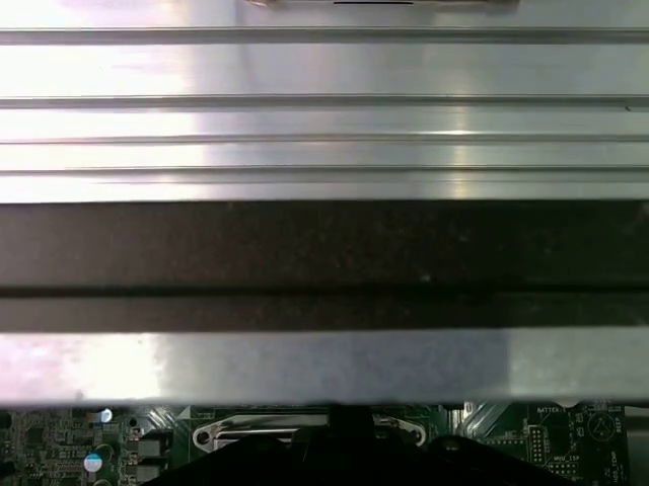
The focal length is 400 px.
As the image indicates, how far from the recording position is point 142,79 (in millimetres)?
216

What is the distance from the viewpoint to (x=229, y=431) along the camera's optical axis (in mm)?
176

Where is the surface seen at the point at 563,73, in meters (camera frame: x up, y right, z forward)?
(0.096, 0.131, 0.219)

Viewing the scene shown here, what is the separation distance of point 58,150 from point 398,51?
0.193 m

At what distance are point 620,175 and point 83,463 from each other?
0.305m

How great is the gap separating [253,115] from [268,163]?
0.027 meters

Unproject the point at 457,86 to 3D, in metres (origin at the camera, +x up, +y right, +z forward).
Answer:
(0.088, 0.072, 0.217)

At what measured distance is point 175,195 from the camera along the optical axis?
216mm

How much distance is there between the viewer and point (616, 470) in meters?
0.178

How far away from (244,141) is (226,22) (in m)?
0.067

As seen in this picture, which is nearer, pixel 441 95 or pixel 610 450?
pixel 610 450

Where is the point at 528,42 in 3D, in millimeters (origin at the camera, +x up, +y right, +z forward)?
(115, 113, 221)

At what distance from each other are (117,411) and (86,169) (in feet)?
0.415

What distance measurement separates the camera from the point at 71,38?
0.217 meters

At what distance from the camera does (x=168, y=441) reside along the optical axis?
0.177 m

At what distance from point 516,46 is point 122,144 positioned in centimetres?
22.4

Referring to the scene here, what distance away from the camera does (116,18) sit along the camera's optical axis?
0.716 ft

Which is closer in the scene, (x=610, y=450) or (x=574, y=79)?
(x=610, y=450)

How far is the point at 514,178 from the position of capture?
0.723 feet

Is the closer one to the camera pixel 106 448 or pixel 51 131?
pixel 106 448

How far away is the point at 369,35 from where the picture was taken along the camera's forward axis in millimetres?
220
